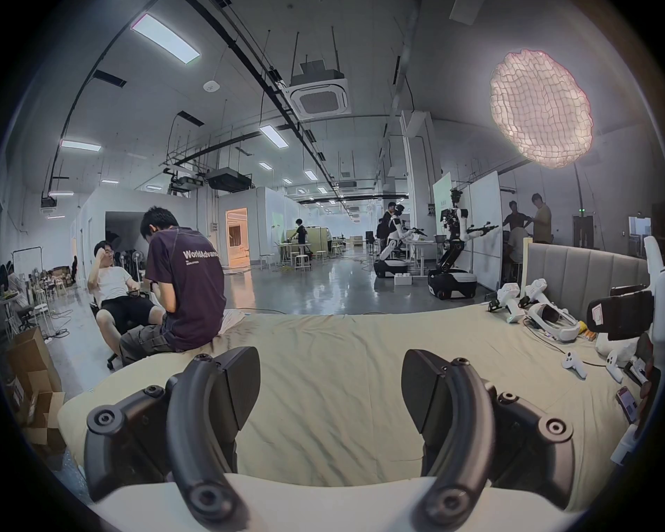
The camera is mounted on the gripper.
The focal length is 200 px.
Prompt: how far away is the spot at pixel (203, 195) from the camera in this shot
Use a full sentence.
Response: The spot at pixel (203, 195) appears at a camera distance of 601.0 cm.

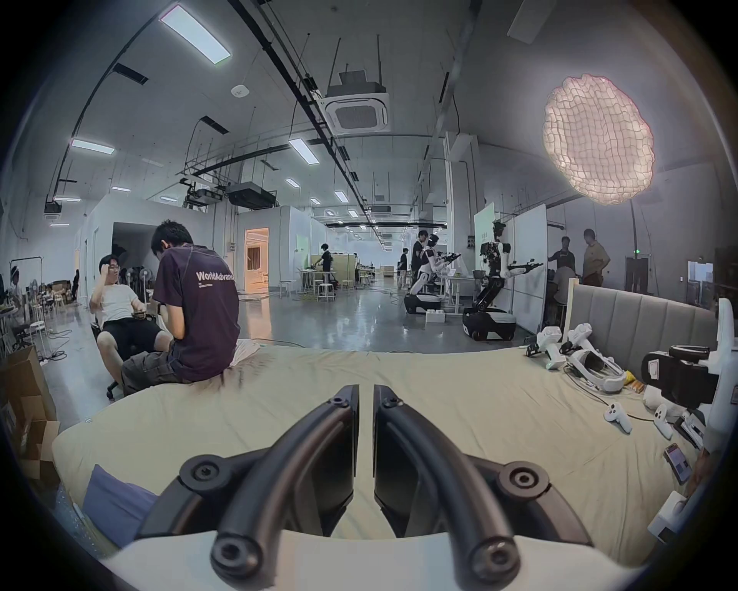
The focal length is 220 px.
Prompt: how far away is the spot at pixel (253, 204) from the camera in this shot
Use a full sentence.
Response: The spot at pixel (253, 204) appears at a camera distance of 605.2 cm.

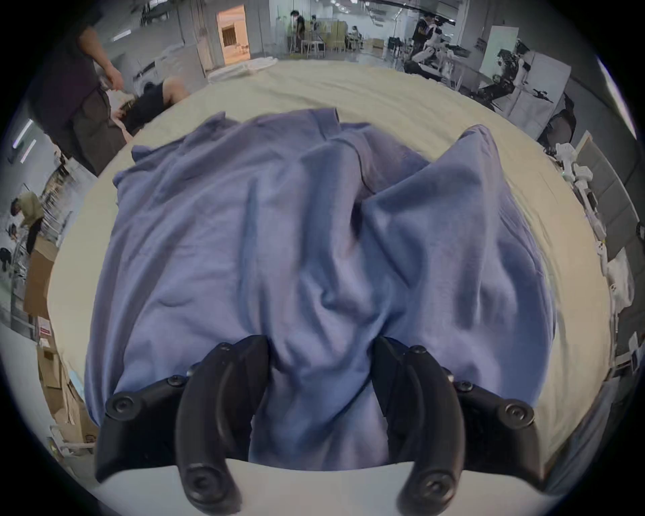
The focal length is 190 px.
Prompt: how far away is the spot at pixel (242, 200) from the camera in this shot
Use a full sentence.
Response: The spot at pixel (242, 200) appears at a camera distance of 16.9 cm.

